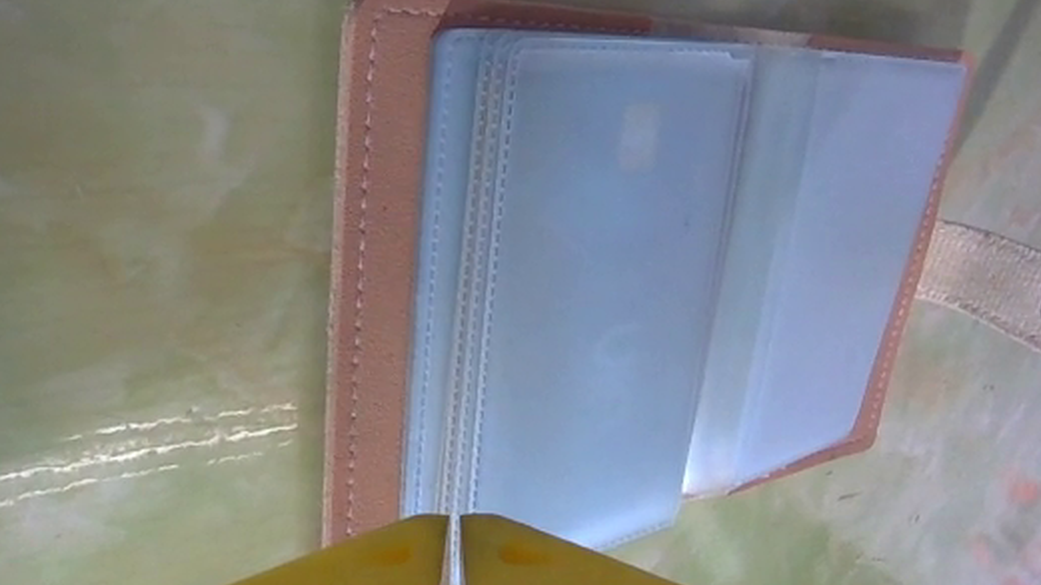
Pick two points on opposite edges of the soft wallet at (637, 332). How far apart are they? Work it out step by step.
Real size ≈ 9.9 cm
Edges: (625, 538), (657, 20)
Size in pixels = sqrt((657 - 625)^2 + (538 - 20)^2) = 519 px
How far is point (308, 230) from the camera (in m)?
0.113
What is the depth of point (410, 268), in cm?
11.7
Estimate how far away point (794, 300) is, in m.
0.166
